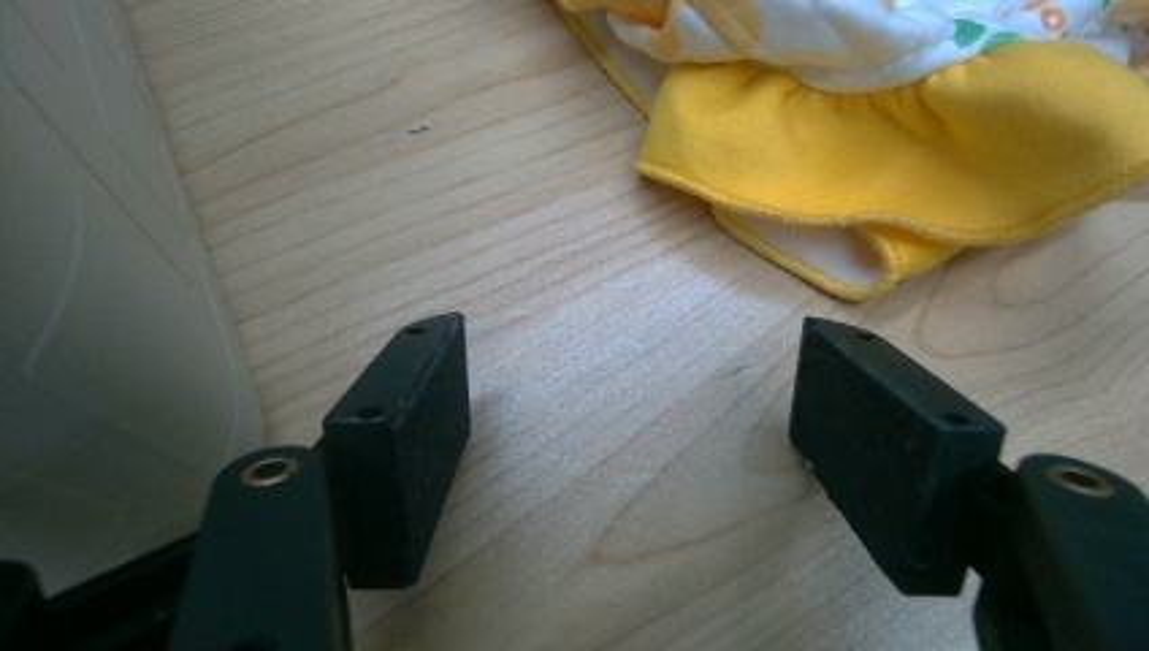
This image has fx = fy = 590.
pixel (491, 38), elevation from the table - 0.0 inches
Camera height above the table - 4.1 inches
